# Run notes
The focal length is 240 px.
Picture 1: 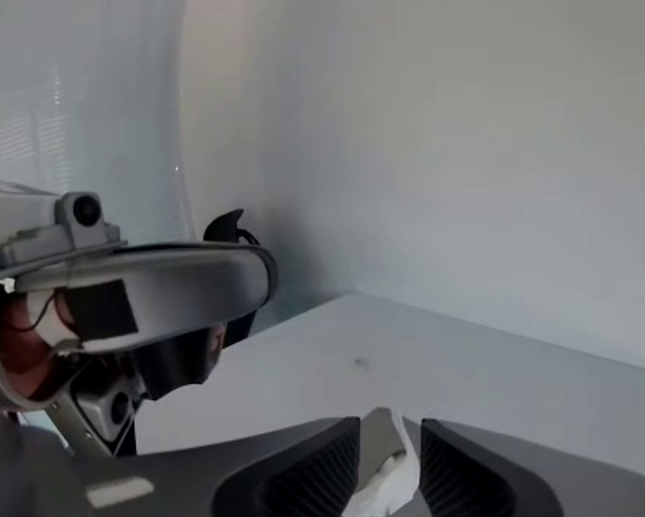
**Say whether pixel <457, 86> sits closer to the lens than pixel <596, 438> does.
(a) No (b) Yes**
(a)

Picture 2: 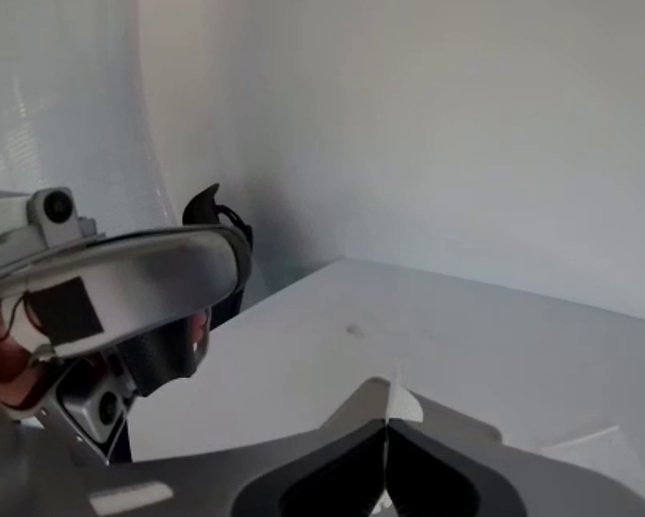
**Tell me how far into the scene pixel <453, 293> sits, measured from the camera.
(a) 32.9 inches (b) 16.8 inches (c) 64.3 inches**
(b)

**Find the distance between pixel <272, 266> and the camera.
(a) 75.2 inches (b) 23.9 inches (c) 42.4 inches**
(c)

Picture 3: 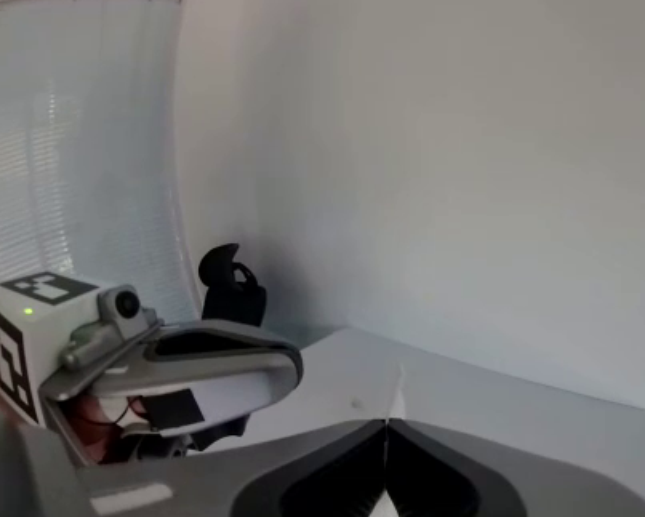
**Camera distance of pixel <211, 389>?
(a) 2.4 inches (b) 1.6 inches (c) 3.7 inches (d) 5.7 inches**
(c)

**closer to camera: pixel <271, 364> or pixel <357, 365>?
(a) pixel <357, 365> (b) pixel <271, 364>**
(b)

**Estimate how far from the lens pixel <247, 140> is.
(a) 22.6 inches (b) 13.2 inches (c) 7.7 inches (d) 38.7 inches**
(d)

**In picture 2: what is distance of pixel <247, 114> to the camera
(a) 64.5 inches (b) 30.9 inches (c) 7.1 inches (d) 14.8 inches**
(b)

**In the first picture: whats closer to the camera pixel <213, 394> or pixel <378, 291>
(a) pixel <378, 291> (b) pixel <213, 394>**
(b)

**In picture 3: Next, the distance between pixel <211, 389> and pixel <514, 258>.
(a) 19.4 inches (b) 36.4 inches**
(a)

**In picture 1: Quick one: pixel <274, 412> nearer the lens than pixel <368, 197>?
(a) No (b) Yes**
(b)

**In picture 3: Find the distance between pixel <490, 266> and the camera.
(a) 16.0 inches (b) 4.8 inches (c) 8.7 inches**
(a)

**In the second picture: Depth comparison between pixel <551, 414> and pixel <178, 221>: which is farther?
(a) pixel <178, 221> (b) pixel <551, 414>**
(a)

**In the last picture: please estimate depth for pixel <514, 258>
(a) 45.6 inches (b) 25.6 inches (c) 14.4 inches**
(c)

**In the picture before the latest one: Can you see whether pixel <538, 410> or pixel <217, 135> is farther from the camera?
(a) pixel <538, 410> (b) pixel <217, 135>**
(b)

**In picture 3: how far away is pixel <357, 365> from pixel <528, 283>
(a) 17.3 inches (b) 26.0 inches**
(a)

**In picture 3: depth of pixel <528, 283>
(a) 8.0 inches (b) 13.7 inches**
(b)

